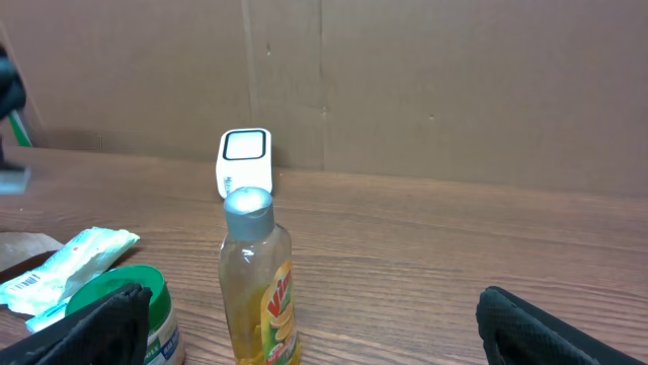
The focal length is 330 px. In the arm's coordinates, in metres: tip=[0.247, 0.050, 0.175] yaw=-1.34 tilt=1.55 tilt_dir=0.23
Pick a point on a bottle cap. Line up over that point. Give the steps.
Bottle cap: pixel (248, 208)
Going straight down, the gripper lands: below the image
Error right in the image ~ -0.046 m
Error up in the image ~ 0.105 m
Image right, in the arm's axes = (cos(yaw), sin(yaw)) = (cos(-1.34), sin(-1.34)) = (0.229, -0.973)
Image up, in the arm's axes = (-sin(yaw), cos(yaw)) = (0.973, 0.229)
Move = error right * image right + error up * image up = -0.046 * (0.229, -0.973) + 0.105 * (0.973, 0.229) = (0.092, 0.069) m
Goal = tip + move = (0.247, 0.050) + (0.092, 0.069) = (0.339, 0.119) m
Length of the move = sqrt(0.092**2 + 0.069**2) = 0.115 m
Lined up to begin with (within 0.02 m)? 0.115 >= 0.02, so no
